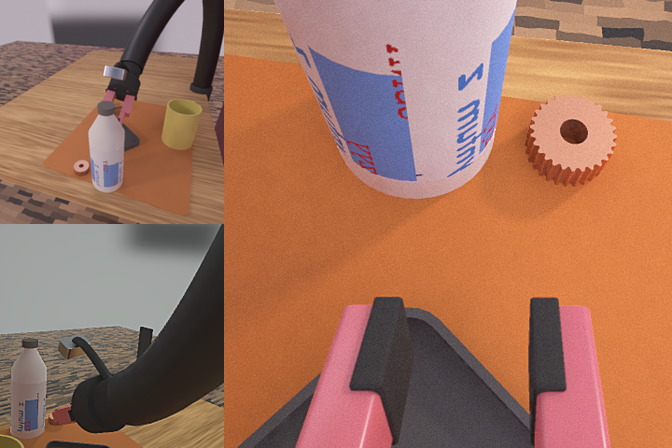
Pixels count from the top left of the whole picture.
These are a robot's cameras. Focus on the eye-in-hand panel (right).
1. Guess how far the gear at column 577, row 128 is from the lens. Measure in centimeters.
Around 20.6 cm.
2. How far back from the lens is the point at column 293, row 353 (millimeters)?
The point at column 293, row 353 sits about 185 mm away.
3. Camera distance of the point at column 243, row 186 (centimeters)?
Looks like 20.7 cm.
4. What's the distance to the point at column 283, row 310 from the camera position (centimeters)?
Around 19.0 cm.
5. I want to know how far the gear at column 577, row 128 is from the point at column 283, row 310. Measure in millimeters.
~135 mm
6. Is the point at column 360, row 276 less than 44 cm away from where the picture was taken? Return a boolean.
True
